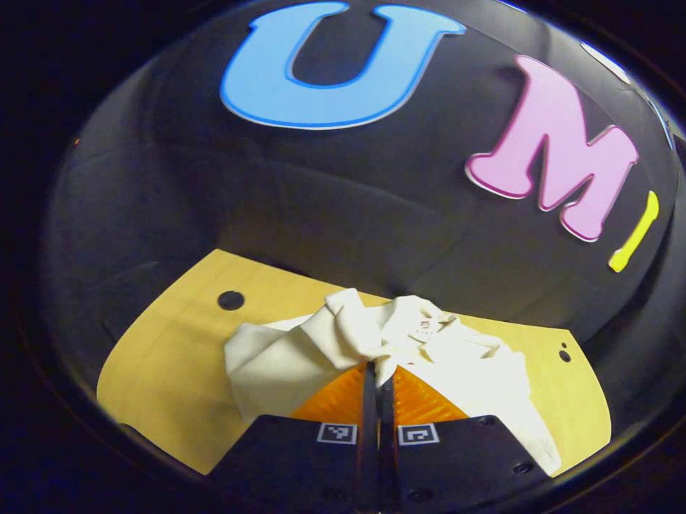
In terms of distance to the camera, between the point at (418, 390) and the point at (206, 143) the larger belongs to the point at (206, 143).
Ranking the point at (283, 224) and the point at (292, 275) by depth, the farther comes out as the point at (292, 275).
Seen from the camera, the point at (217, 305) lies at a depth of 0.359 meters.
The point at (209, 196) appears at a camera distance of 0.352 meters.
Measured from the camera, the point at (454, 220) is 0.305 meters away.
